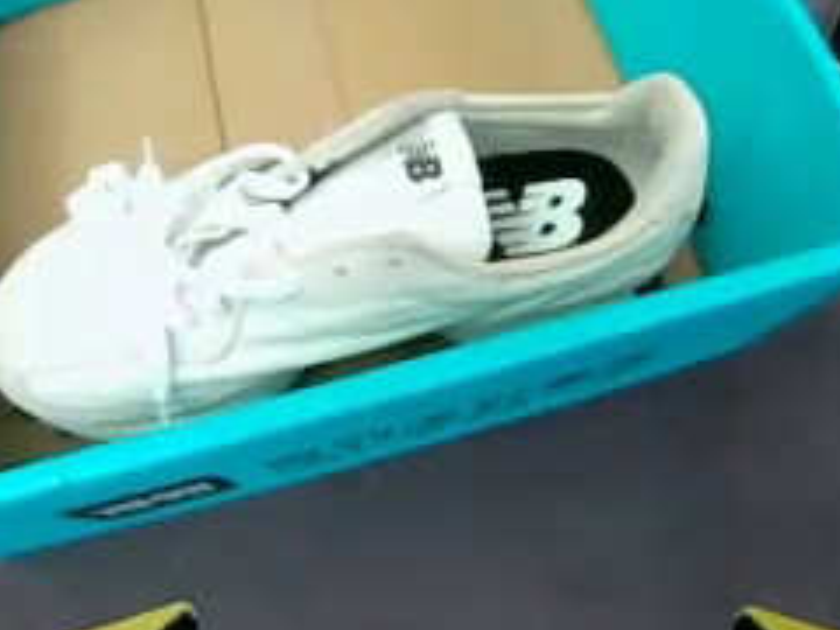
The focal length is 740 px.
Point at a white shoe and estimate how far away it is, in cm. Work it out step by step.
Pixel: (453, 211)
Opposite edges: (322, 142), (368, 347)
Size in the image = √((368 - 322)² + (347 - 142)²) = 210 px
Real size ≈ 7.0 cm
Depth = focal length · real size / size in the image = 740 · 7.0 / 210 = 24.7 cm
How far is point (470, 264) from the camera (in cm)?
22.5
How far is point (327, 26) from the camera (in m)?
0.356
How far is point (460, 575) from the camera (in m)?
0.305
